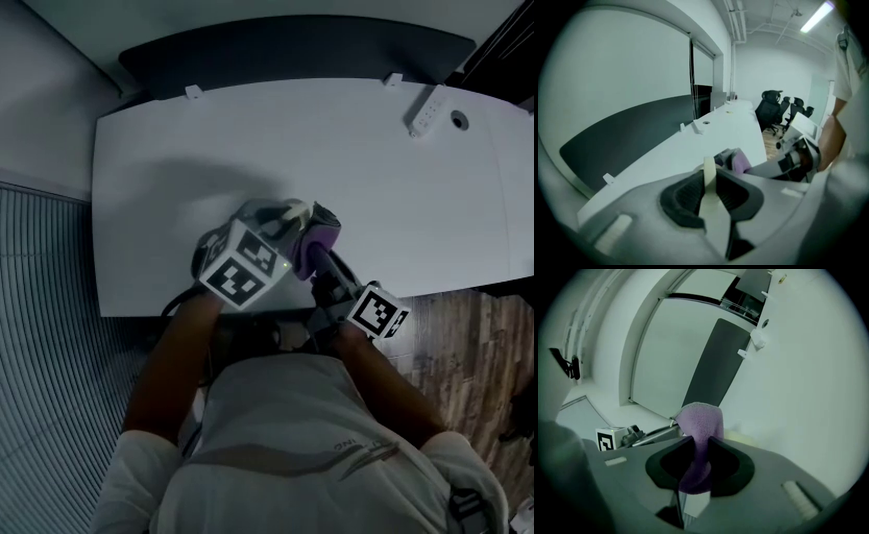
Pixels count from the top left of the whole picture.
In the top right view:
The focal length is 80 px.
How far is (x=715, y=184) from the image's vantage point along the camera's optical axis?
3.56 inches

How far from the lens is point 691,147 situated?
0.422 metres

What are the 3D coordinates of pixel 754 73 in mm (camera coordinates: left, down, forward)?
(-1565, -1912, 1936)

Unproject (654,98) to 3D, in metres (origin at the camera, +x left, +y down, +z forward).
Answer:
(0.396, -0.256, 0.507)

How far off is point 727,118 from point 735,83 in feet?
7.510

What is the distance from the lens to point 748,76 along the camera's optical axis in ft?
6.793

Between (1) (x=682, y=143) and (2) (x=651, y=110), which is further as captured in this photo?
(1) (x=682, y=143)

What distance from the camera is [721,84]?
4.742ft

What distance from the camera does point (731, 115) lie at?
3.060 feet

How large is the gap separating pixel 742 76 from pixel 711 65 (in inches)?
61.61

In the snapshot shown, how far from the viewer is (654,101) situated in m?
0.338

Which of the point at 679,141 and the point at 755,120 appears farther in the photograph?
the point at 755,120

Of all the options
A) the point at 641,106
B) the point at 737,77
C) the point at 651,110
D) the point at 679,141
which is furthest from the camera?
the point at 737,77

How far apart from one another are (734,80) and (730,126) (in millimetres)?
2480

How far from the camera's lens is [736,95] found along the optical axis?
2.408 metres

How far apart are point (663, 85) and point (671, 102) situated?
0.857ft

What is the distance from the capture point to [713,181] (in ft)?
0.302
